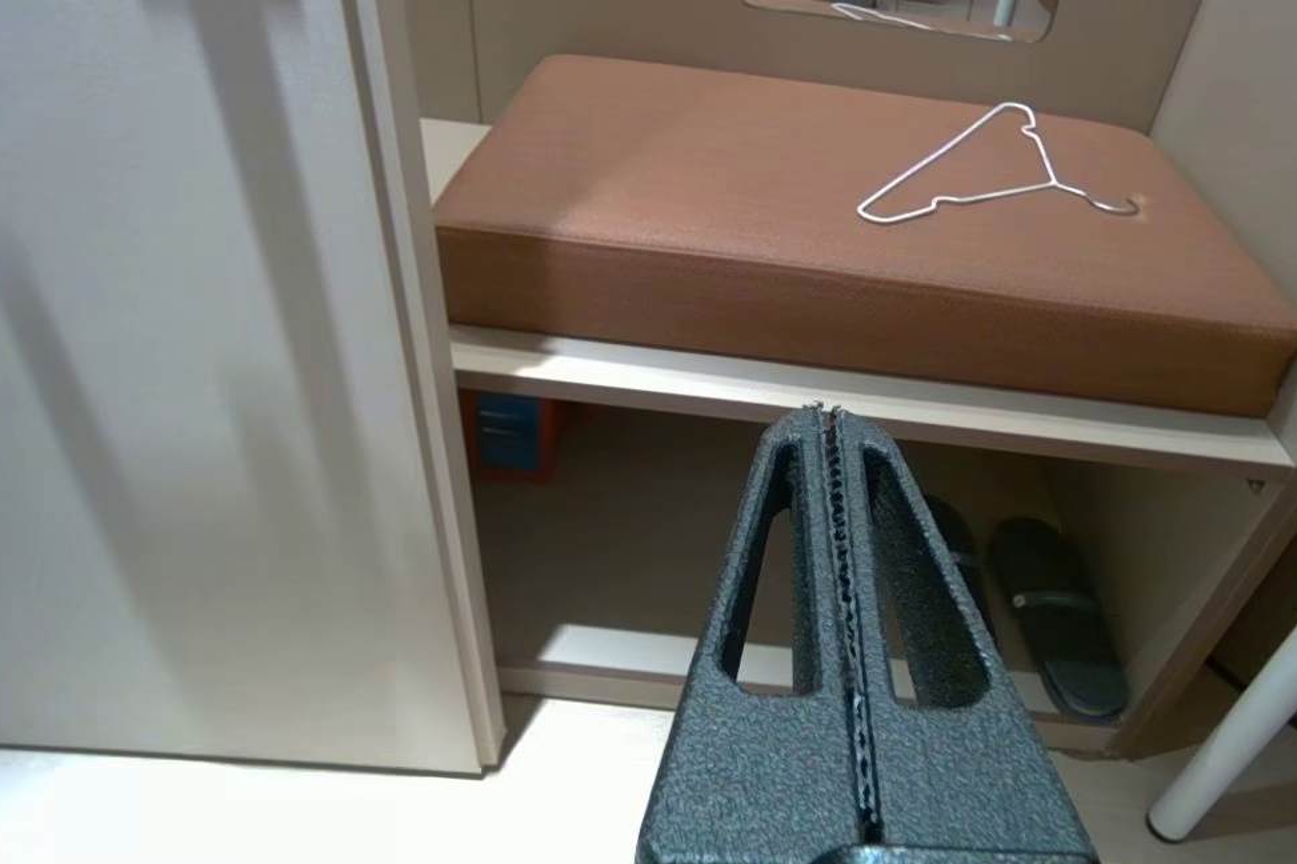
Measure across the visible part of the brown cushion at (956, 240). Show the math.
Actual size ≈ 65.7 cm
Edge pixels: (453, 181), (1268, 277)
Apparent size = sqrt((1268 - 453)^2 + (277 - 181)^2) = 821 px
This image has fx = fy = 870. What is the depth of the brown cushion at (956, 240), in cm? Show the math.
Distance = focal length * actual size / apparent size = 870 * 65.7 / 821 = 69.6 cm
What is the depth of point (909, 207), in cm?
71.6
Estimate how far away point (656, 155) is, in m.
0.75
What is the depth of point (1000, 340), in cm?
66.5
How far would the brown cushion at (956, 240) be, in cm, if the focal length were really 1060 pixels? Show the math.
Distance = focal length * actual size / apparent size = 1060 * 65.7 / 821 = 84.8 cm
